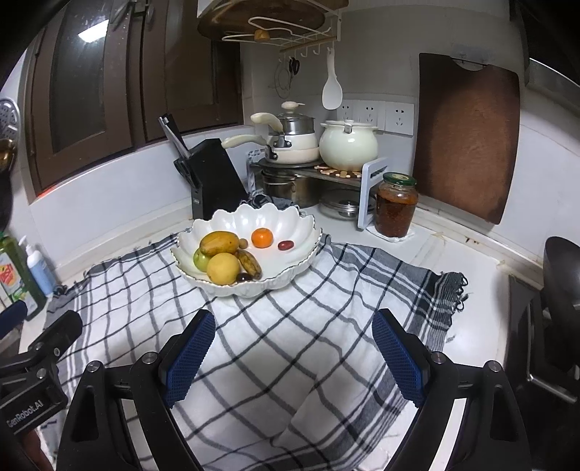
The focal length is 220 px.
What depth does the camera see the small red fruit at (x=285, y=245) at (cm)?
46.1
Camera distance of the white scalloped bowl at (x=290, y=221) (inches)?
19.5
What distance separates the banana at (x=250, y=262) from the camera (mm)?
385
